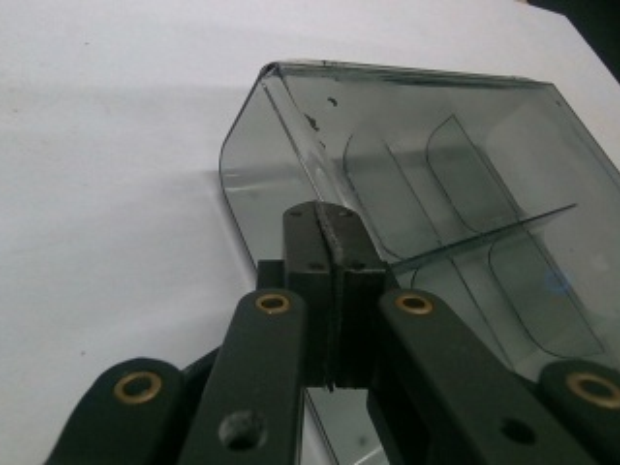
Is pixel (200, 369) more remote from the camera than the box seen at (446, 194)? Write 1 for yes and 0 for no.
0
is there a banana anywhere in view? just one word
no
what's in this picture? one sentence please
a black robot gripper with its jaws closed is in front of a see-through grey plastic box with dividers, on a white surface.
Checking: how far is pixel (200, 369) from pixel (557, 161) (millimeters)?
It comes to 227 millimetres.
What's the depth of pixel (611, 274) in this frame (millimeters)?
Approximately 213 millimetres.
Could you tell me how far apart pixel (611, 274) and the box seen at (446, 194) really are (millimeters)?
86 millimetres or so.
